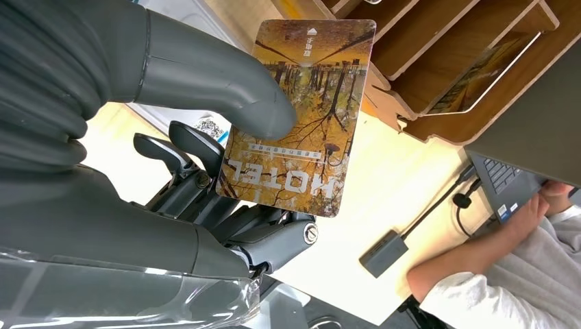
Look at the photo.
camera depth of the surface at x=348, y=218: 36.1 cm
the surface at x=403, y=220 depth (from camera): 40.4 cm
the surface at x=519, y=246 z distance from camera: 51.5 cm
closer: the surface at x=443, y=56 or the surface at x=559, y=96: The surface at x=443, y=56
estimated 3D distance, the surface at x=348, y=218 to the surface at x=403, y=220: 9.6 cm
